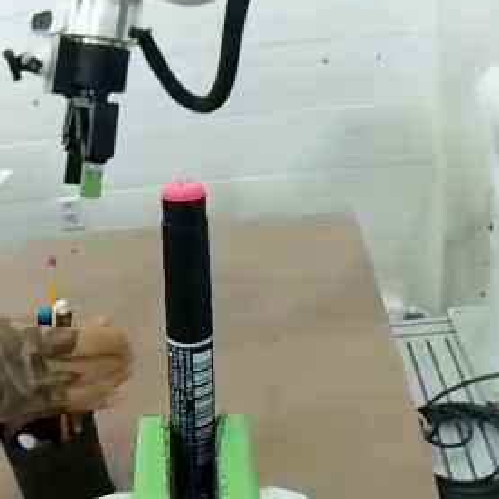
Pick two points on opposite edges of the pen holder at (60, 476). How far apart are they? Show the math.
True size ≈ 7.2 cm
Opposite edges: (18, 482), (103, 457)
Size in the image = √((103 - 18)² + (482 - 457)²) = 89 px
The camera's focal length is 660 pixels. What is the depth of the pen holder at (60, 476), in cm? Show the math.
Depth = focal length × true size / size in the image = 660 × 7.2 / 89 = 53.4 cm
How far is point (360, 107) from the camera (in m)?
1.800
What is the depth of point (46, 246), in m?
1.093
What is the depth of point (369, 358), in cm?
67.8
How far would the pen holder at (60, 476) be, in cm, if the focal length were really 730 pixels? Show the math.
Depth = focal length × true size / size in the image = 730 × 7.2 / 89 = 59.1 cm
